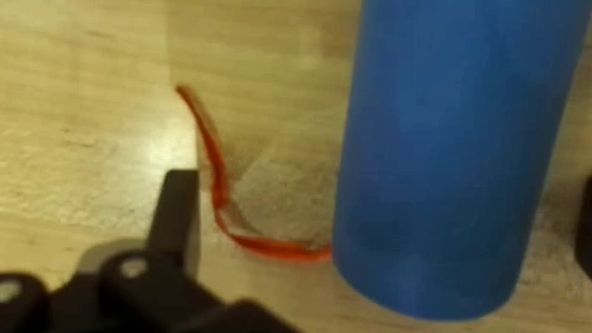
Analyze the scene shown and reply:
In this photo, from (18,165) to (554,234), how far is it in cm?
13.4

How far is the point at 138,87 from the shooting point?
16.4 cm

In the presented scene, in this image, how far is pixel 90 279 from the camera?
0.387 ft

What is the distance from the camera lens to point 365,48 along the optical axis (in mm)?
128

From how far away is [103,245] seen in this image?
0.182 meters

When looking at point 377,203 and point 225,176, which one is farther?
point 225,176

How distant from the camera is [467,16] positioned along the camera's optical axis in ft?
0.373

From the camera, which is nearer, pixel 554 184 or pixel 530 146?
pixel 530 146

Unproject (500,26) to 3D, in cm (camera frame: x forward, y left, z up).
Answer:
(11.4, -3.3, 2.3)

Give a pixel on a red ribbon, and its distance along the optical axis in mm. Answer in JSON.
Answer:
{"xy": [225, 197], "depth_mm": 174}

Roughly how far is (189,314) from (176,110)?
75 millimetres

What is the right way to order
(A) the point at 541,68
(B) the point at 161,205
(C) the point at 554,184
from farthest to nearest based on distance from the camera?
1. (C) the point at 554,184
2. (B) the point at 161,205
3. (A) the point at 541,68

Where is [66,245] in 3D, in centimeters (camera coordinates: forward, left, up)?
(18.6, 6.2, -2.1)

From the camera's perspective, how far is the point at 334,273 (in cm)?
18.1

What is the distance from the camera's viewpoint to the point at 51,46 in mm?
161

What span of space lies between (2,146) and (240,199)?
0.205 feet

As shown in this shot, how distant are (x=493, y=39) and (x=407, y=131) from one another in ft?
0.072

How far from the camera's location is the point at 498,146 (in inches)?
4.87
